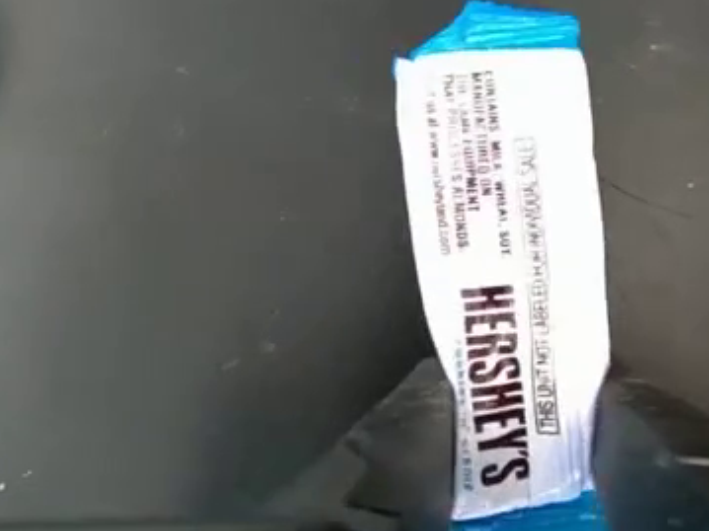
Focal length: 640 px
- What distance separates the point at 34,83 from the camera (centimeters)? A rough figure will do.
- 12cm or so.
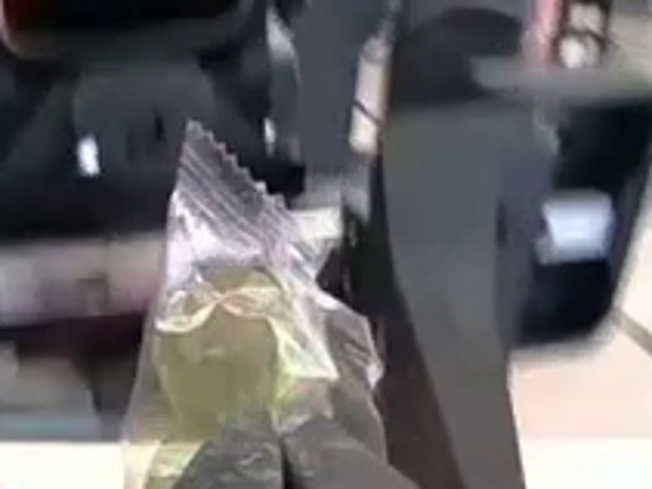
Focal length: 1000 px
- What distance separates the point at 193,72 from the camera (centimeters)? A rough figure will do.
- 17cm or so.
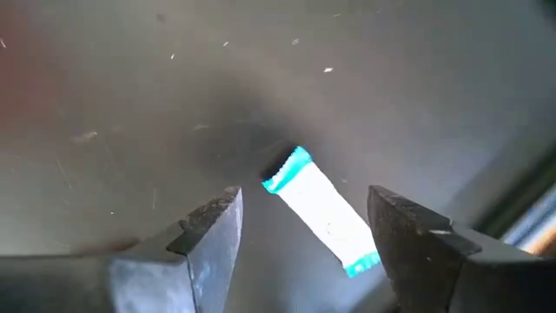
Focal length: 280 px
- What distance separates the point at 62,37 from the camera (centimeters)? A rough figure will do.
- 16cm or so.
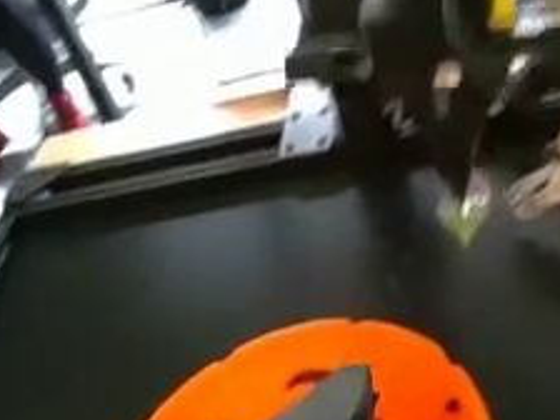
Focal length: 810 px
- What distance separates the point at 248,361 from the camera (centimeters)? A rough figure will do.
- 41cm or so.
